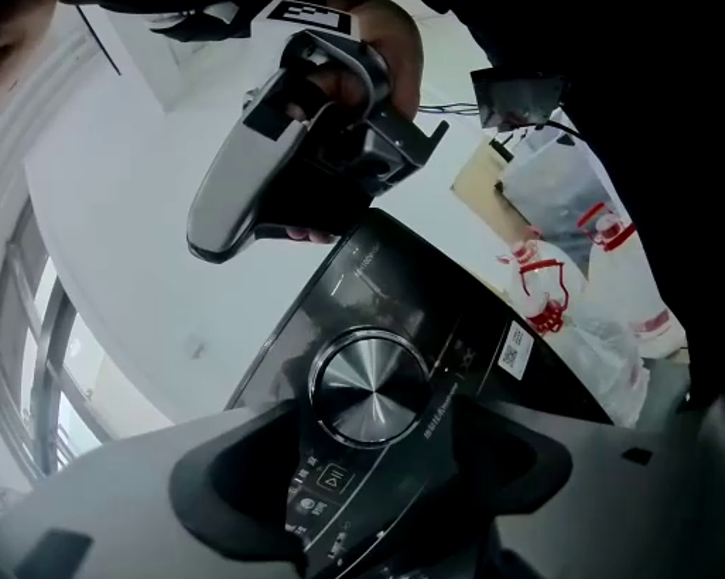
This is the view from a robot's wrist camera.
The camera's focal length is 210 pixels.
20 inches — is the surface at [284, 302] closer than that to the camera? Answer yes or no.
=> No.
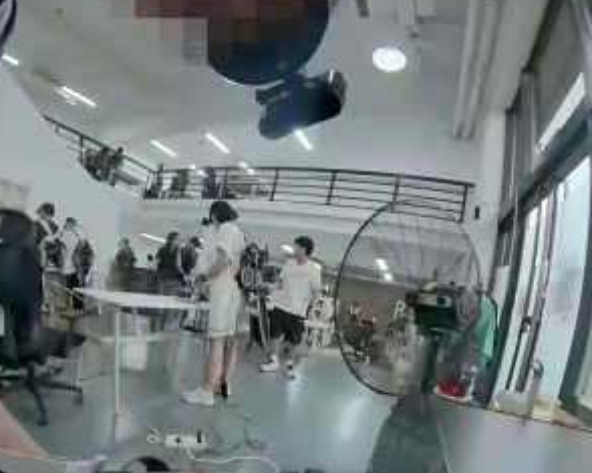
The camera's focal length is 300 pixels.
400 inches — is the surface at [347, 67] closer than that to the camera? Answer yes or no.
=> Yes.
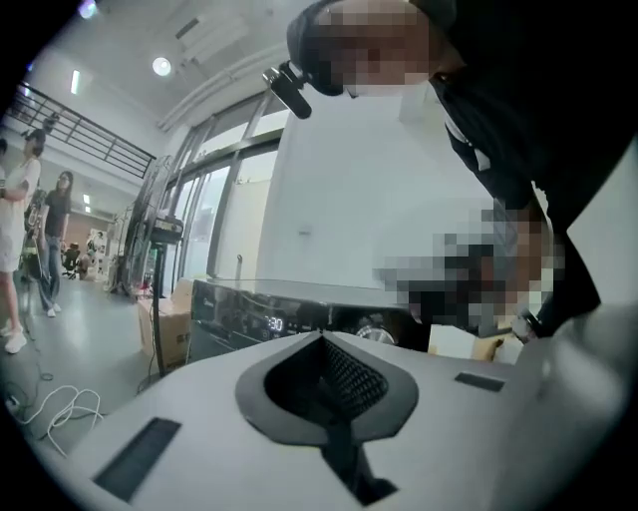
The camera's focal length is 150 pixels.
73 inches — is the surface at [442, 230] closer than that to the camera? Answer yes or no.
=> Yes.
